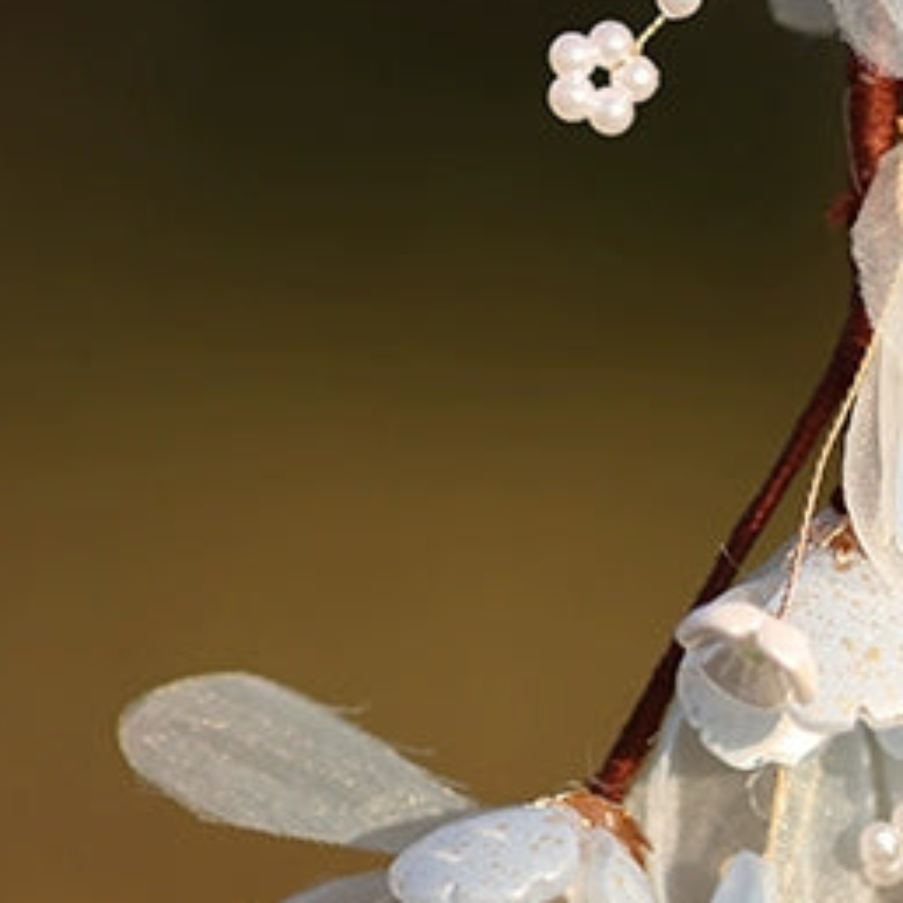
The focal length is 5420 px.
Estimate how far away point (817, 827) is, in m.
0.493
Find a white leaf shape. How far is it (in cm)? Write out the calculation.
Position in the image: (281, 764)
Opposite edges: (124, 715), (453, 817)
Size in the image = sqrt((453 - 124)^2 + (817 - 715)^2) = 344 px
True size ≈ 3.2 cm
Depth = focal length * true size / size in the image = 5420 * 3.2 / 344 = 50.4 cm
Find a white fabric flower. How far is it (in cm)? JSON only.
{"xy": [820, 656], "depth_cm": 47.3}
